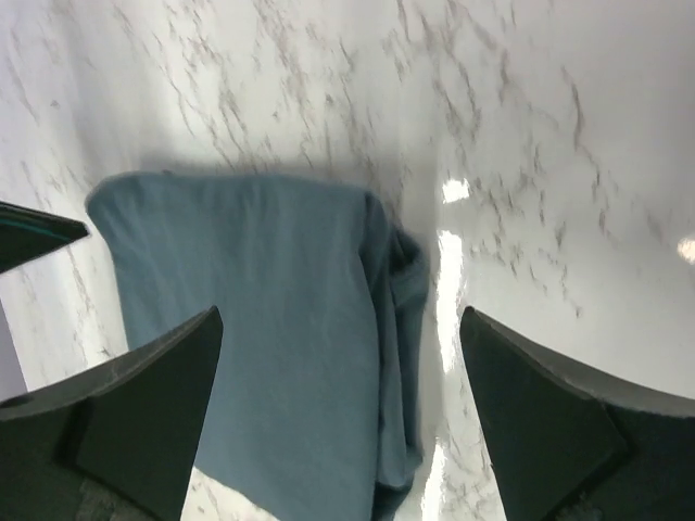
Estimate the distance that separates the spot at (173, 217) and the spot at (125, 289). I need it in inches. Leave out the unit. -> 3.7
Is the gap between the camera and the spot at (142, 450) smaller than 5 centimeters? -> no
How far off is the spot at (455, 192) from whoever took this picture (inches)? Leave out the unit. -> 7.6
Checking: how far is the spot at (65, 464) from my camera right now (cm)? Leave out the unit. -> 6.7
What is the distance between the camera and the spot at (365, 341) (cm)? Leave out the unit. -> 19.2
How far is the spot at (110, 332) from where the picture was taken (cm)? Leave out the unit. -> 43.2
